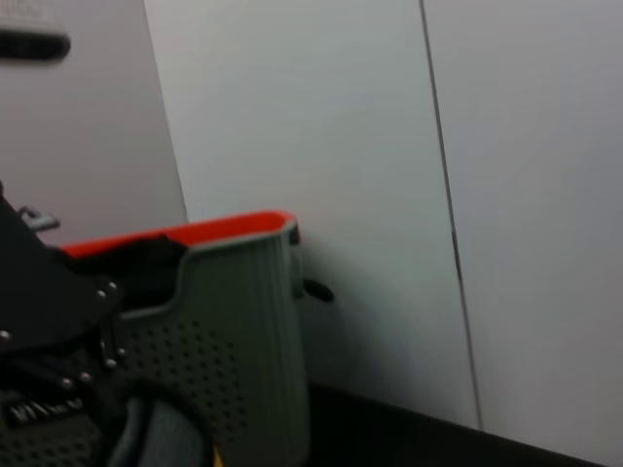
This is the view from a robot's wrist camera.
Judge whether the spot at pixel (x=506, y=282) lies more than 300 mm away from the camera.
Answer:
yes
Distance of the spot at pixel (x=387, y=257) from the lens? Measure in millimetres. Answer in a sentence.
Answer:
Relative to the camera, the spot at pixel (x=387, y=257) sits at a depth of 564 mm.
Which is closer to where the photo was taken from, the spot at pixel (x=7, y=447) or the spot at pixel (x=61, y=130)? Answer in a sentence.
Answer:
Weighing the spot at pixel (x=7, y=447) against the spot at pixel (x=61, y=130) for camera distance, the nearer is the spot at pixel (x=7, y=447).
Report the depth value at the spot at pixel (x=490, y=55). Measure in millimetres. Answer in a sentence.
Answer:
From the viewpoint of this photo, the spot at pixel (x=490, y=55) is 445 mm away.
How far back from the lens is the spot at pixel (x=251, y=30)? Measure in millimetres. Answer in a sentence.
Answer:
From where the picture was taken, the spot at pixel (x=251, y=30) is about 625 mm away.
